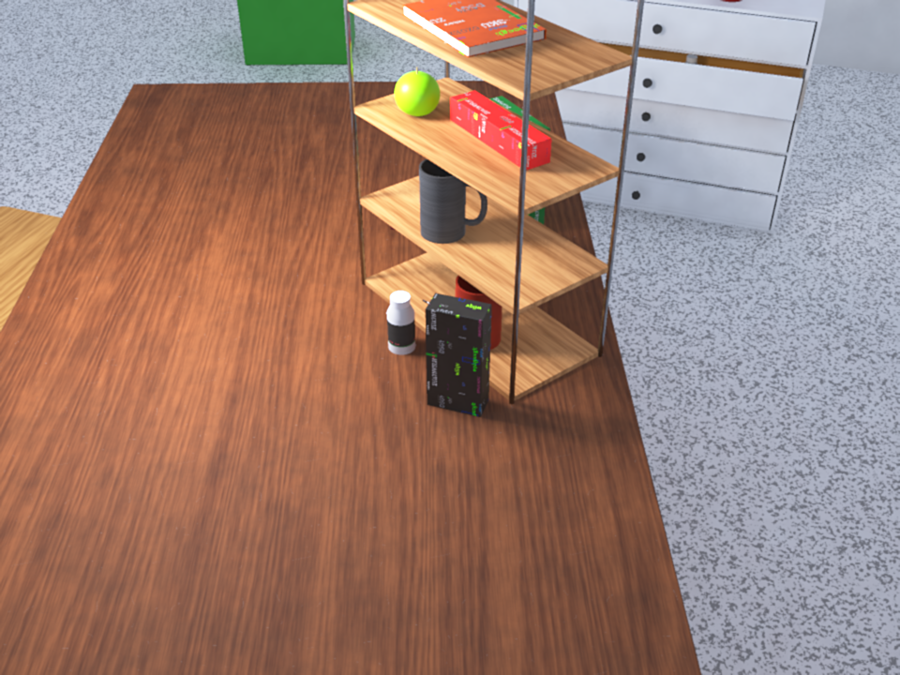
[request] Estimate depth: the bottle seen at (x=400, y=323). Use metres. Number only.
[reply] 1.55
[request] Relative to the camera, is the mug seen at (x=444, y=204) farther off than the spot at pixel (x=675, y=177)?
[reply] no
[request] Compare the depth of the spot at pixel (x=760, y=213) and the book seen at (x=472, y=24); which is closer to the camera?
[reply] book seen at (x=472, y=24)
[request] How far does the box seen at (x=499, y=128) lie from the point of view of this shot (metres)? Number only.
[reply] 1.40
[request] Checking: how far is the bottle seen at (x=400, y=323) from the book seen at (x=472, y=24) (metres)? Number only.
[reply] 0.46
[request] Which object lies further away from the lens, the spot at pixel (x=801, y=479) or the spot at pixel (x=411, y=135)?
[reply] spot at pixel (x=801, y=479)
[request] Along the viewing direction, how far away is the spot at pixel (x=486, y=354) (metres)? Number only.
[reply] 1.42
